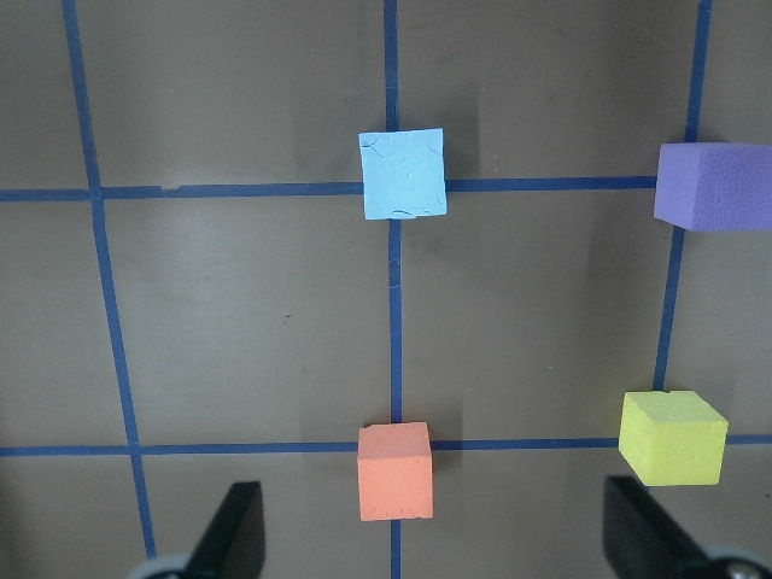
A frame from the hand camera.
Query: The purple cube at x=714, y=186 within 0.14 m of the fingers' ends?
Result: nope
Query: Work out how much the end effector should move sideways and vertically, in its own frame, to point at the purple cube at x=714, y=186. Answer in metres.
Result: To line the gripper up with the purple cube at x=714, y=186 in its own frame, it should move 0.217 m to the right and 0.104 m up.
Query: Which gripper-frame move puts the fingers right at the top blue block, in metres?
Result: Move 0.002 m to the left, 0.116 m up and 0.248 m forward.
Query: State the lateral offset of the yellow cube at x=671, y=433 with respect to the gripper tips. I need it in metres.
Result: About 0.215 m to the right.
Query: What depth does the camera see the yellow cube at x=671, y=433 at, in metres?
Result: Estimated at 0.451 m.
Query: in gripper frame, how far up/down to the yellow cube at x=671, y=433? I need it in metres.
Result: The up/down move of the end effector in its own frame that lines it up with the yellow cube at x=671, y=433 is 0.090 m down.
